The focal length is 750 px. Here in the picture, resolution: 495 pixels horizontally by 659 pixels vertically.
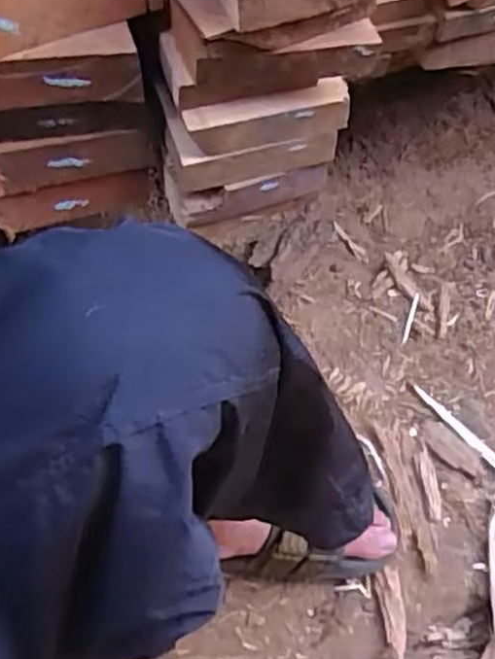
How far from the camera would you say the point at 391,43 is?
2.154 feet

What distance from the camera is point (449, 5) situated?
2.042ft

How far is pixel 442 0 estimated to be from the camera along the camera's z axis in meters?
0.621

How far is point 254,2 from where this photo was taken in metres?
0.404

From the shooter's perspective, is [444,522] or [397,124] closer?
[444,522]

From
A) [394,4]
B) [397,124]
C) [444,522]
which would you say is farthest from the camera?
[397,124]

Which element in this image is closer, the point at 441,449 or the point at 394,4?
the point at 394,4

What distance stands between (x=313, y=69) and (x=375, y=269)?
40.3cm

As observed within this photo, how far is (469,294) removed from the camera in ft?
2.847

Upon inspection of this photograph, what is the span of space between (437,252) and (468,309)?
0.253 feet

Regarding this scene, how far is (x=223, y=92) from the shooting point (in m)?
0.488

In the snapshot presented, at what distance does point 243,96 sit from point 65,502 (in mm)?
313

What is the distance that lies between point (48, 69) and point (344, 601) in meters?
0.538

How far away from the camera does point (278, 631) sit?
0.724 metres

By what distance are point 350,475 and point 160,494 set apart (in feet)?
0.763

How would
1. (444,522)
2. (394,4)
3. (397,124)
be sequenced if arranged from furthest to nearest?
1. (397,124)
2. (444,522)
3. (394,4)

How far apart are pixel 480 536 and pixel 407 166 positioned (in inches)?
17.00

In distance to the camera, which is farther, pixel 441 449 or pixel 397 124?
pixel 397 124

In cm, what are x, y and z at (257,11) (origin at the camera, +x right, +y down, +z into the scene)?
(0.6, -18.2, 41.0)

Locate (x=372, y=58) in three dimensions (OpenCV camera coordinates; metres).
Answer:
(0.083, -0.179, 0.475)

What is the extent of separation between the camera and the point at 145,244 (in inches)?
11.75

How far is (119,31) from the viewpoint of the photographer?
0.463m

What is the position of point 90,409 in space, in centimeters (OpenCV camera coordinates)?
(-5.6, 2.8, 27.8)
